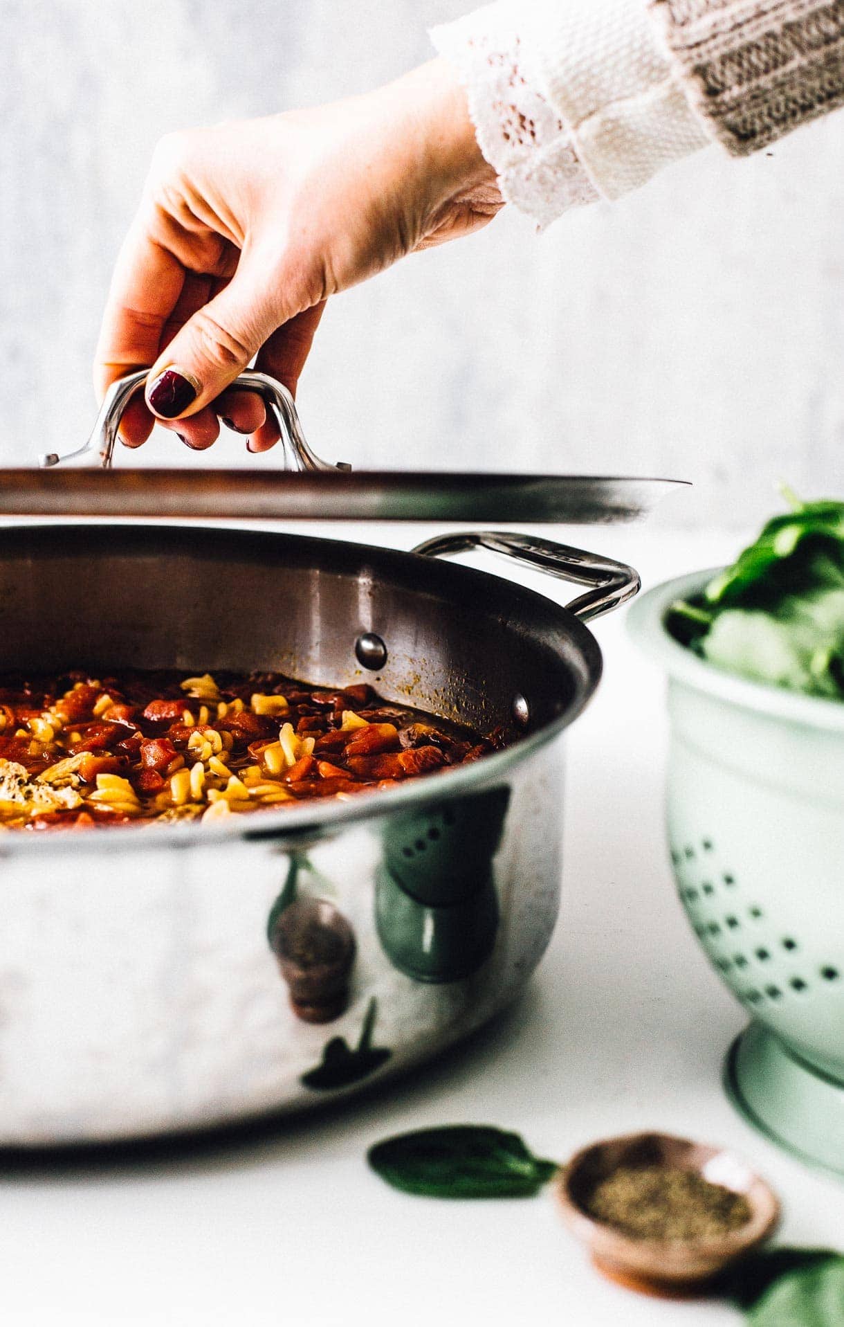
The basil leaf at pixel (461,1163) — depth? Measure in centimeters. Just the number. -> 52.1
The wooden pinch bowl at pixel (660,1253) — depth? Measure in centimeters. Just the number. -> 46.6
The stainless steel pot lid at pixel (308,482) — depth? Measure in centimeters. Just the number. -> 60.5
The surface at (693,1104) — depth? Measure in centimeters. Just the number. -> 54.7
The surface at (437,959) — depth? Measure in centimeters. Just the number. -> 53.0
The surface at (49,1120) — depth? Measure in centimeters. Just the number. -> 49.6
